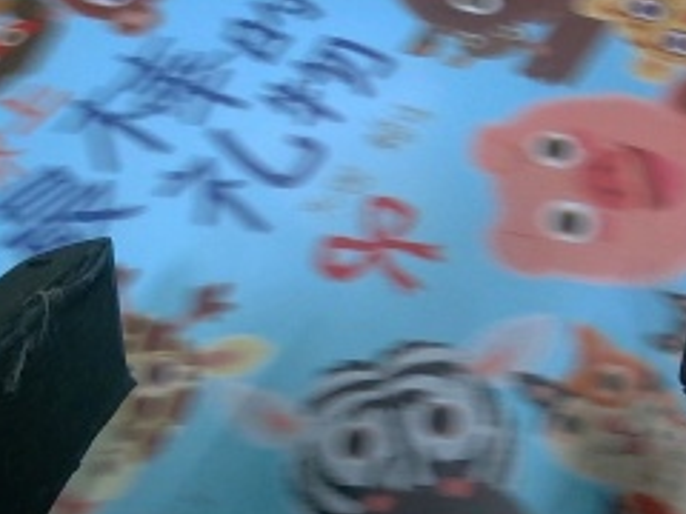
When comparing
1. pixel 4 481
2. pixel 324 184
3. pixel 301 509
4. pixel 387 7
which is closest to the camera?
pixel 4 481

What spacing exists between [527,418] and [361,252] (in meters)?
0.047

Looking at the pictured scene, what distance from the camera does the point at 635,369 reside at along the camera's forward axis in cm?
11.7

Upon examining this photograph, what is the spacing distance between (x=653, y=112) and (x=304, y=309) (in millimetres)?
92

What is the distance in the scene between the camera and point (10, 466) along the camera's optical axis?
65 mm

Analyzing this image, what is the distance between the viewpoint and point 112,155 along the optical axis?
0.151m

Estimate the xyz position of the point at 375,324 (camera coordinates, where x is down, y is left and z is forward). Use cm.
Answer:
(1.4, -0.7, 12.7)

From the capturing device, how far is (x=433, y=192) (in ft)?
0.456

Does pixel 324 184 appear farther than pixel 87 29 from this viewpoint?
No

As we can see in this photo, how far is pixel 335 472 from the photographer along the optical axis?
0.115 metres

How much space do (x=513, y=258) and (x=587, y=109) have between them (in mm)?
44

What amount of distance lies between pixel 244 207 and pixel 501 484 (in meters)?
0.079

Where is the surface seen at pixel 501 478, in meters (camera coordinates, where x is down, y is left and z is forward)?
(0.040, -0.028, 0.111)

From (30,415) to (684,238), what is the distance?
0.123 metres

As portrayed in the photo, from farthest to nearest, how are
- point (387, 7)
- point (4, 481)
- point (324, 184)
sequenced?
point (387, 7) > point (324, 184) > point (4, 481)

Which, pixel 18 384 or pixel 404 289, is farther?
pixel 404 289

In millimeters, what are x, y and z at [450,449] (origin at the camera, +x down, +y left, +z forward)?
(35, -20, 114)

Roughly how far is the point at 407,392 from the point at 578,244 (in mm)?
48

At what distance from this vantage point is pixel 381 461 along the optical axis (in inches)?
4.51

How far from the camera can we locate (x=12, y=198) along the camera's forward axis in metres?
0.148

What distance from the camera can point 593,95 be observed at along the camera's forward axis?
14.7 cm

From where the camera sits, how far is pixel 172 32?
0.169 metres

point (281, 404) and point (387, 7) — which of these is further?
point (387, 7)
